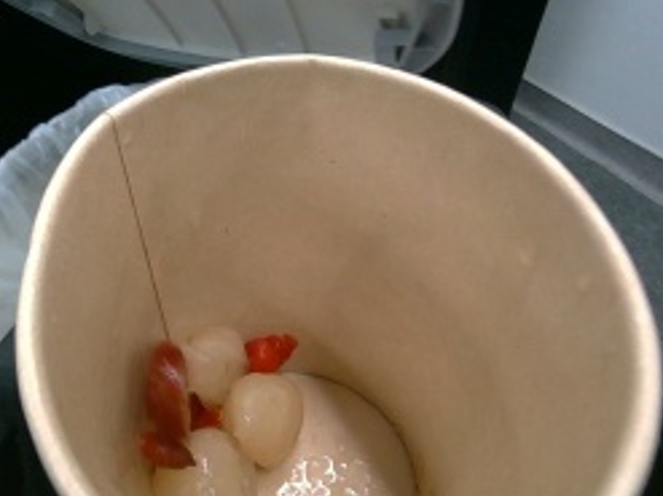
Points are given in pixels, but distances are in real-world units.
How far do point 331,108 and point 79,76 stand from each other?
1.255 meters

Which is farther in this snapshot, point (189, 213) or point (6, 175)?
point (6, 175)

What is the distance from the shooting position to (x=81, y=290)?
0.259ft

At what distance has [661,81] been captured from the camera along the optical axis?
147.9cm

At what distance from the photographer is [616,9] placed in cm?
148.7

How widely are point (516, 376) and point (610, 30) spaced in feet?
5.411

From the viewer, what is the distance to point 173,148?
95mm

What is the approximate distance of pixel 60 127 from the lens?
0.277m

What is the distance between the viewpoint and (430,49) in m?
0.221

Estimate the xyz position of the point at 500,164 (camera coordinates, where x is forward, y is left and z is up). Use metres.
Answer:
(0.095, -0.026, 0.013)

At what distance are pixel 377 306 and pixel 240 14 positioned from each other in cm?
15.5

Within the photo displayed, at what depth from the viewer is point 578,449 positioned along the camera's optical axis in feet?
0.255

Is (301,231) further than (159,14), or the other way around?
(159,14)

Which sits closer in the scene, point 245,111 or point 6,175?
point 245,111

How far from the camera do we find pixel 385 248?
0.130m

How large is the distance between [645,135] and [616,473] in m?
1.695

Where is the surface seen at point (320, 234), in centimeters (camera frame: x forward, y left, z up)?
(13.6, 0.3, 0.3)

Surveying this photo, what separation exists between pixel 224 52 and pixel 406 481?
212 mm

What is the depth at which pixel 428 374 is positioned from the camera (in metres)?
0.140

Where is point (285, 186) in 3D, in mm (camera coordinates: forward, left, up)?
(123, 10, 13)

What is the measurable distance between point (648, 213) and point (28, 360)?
1.670 meters

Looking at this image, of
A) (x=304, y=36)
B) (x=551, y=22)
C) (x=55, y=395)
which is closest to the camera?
(x=55, y=395)

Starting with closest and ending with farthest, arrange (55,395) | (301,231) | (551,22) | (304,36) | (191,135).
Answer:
1. (55,395)
2. (191,135)
3. (301,231)
4. (304,36)
5. (551,22)
